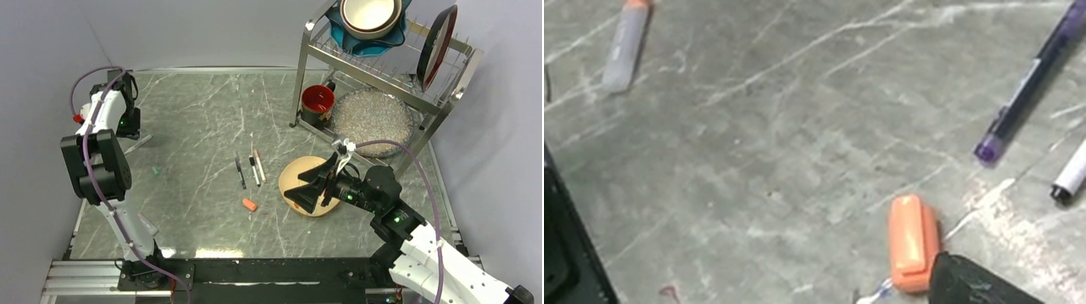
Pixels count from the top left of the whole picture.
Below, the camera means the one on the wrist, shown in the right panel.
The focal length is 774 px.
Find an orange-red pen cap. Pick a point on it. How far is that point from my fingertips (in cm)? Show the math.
Where the fingertips would meet: pixel (705, 272), depth ≈ 14.9 cm
Orange-red pen cap: pixel (911, 242), depth ≈ 36.8 cm
Forward = object depth - fingertip depth = 36.8 - 14.9 = 21.9 cm
Right of the fingertips ≈ 9.0 cm
Down from the fingertips ≈ 1.3 cm
Total distance = √(forward² + right² + down²) = √(21.9² + 9.0² + 1.3²) = 23.7 cm
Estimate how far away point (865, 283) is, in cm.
39.1
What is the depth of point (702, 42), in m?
0.56
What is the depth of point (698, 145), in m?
0.51
